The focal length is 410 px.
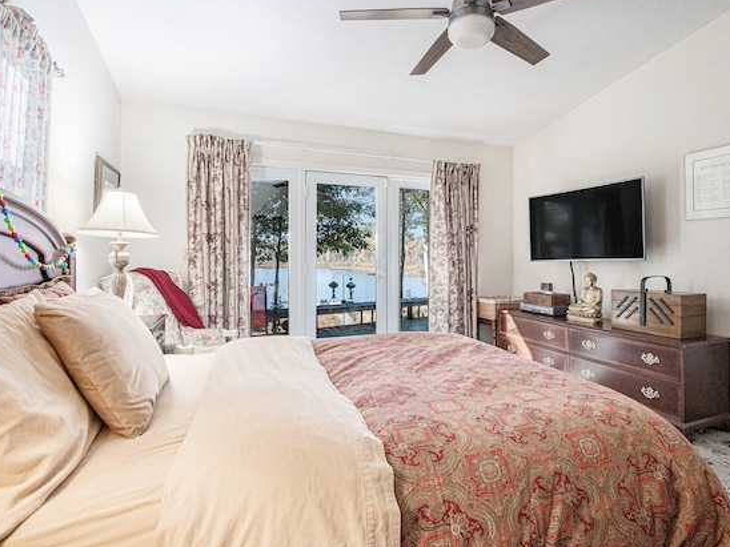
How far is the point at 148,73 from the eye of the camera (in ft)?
10.1

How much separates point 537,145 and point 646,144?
1.22 m

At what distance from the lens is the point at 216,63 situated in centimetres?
296

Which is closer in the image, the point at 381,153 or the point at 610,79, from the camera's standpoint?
the point at 610,79

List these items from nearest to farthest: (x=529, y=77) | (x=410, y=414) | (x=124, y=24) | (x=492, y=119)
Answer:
1. (x=410, y=414)
2. (x=124, y=24)
3. (x=529, y=77)
4. (x=492, y=119)

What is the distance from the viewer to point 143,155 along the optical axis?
3.50 m

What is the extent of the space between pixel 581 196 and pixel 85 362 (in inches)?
142

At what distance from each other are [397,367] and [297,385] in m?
0.55

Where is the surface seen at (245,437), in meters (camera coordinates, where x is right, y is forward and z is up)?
(-0.26, 0.92, -0.36)

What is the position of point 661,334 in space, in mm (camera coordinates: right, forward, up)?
(1966, 2642, -406)

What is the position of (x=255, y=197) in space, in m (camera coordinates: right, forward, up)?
(-1.00, 3.86, 0.70)

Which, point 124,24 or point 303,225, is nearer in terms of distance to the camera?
point 124,24

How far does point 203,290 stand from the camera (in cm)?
347

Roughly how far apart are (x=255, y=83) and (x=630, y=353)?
3.34 meters

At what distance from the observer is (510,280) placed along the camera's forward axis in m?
4.64

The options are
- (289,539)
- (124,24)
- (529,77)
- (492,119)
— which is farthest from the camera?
(492,119)

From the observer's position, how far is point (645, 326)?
2.74 meters

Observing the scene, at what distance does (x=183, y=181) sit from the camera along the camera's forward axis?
359 centimetres

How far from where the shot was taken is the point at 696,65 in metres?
2.79

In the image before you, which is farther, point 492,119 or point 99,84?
point 492,119

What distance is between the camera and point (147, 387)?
48.2 inches

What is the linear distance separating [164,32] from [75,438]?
2.59 meters

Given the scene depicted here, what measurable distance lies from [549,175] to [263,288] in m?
3.04
